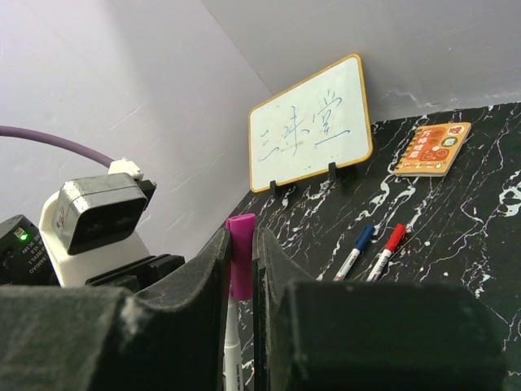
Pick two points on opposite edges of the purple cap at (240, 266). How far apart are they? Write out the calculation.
Actual span: about 4.1 cm
Edge pixels: (240, 215), (240, 300)
Span in pixels = 300 - 215 = 85 px
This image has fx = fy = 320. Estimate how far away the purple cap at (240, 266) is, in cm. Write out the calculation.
Distance from the camera = focal length * actual span / span in pixels = 320 * 4.1 / 85 = 15.4 cm
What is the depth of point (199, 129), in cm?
77.2
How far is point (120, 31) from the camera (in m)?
0.67
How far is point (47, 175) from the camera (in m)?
0.63
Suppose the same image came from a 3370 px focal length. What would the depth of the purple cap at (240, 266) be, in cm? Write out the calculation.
Distance from the camera = focal length * actual span / span in pixels = 3370 * 4.1 / 85 = 162.6 cm
